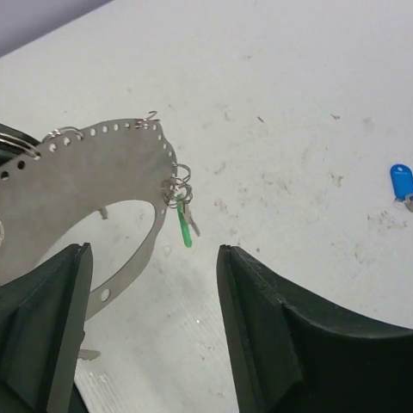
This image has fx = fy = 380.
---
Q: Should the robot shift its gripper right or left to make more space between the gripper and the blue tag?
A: left
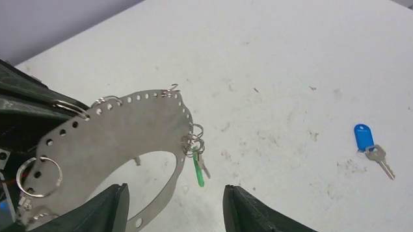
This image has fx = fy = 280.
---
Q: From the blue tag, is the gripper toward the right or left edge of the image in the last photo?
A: left
